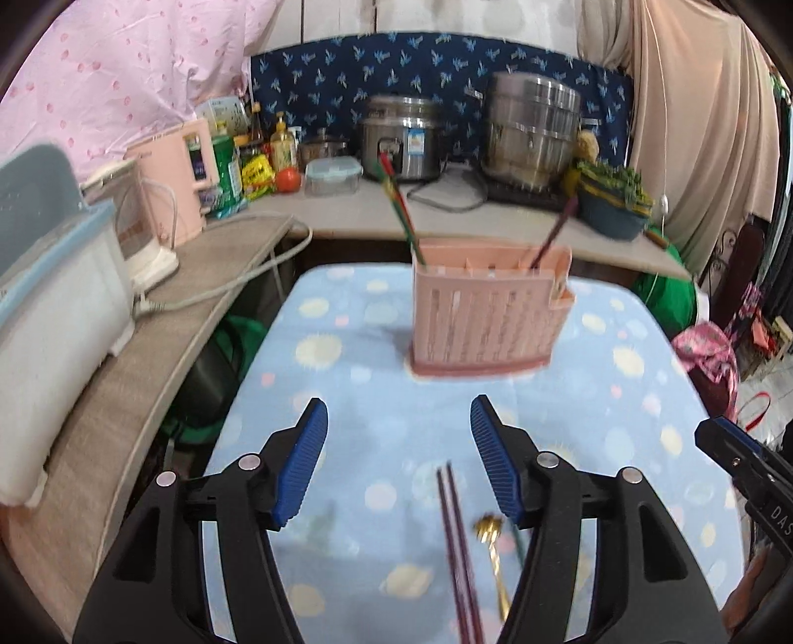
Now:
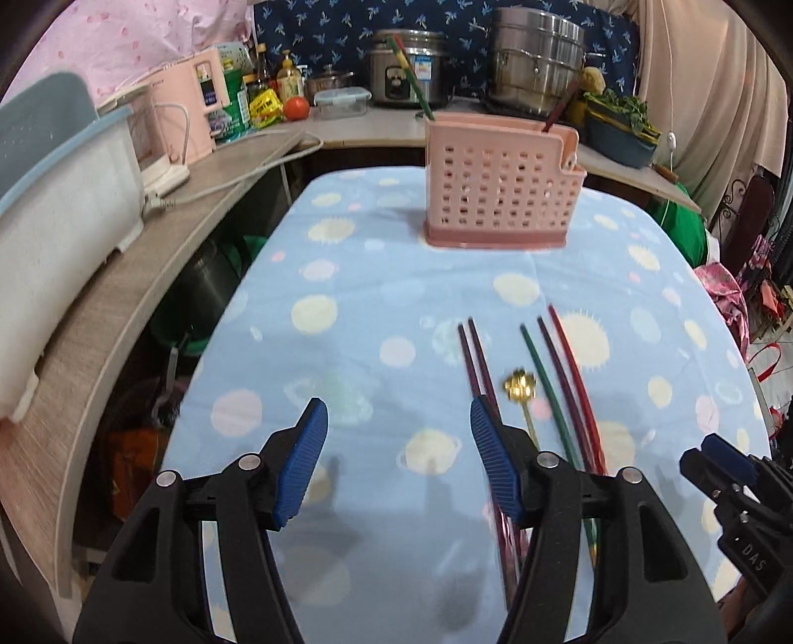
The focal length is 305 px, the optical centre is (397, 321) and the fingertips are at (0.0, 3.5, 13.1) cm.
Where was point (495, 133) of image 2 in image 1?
[483, 281]
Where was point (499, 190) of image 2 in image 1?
[484, 329]
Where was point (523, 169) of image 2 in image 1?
[510, 308]
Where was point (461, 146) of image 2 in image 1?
[448, 291]
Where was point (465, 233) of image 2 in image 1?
[448, 367]
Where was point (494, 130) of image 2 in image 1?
[482, 277]
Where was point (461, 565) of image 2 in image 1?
out of view
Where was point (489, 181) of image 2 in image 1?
[475, 321]
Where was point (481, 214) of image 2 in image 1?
[465, 351]
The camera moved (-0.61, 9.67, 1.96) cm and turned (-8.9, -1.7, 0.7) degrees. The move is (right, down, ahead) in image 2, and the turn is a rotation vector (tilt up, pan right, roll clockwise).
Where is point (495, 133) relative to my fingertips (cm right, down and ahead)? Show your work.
Same point in image 1: (483, 281)
Lens distortion: too large to triangulate
Depth: about 23.6 cm
Right of the camera: about 9.2 cm
Down from the camera: about -17.6 cm
From the fingertips = (right, down, depth) - fingertips = (9.2, -17.6, 23.6) - (0.0, 3.5, 13.1) = (9.2, -21.1, 10.5) cm
Between the fingers? no
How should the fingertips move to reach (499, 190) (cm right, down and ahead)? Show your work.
Same point in image 1: (484, 329)
Lens distortion: too large to triangulate
Depth: about 29.0 cm
Right of the camera: about 10.8 cm
Down from the camera: about -13.8 cm
From the fingertips = (right, down, depth) - fingertips = (10.8, -13.8, 29.0) - (0.0, 3.5, 13.1) = (10.8, -17.3, 15.9) cm
Between the fingers? no
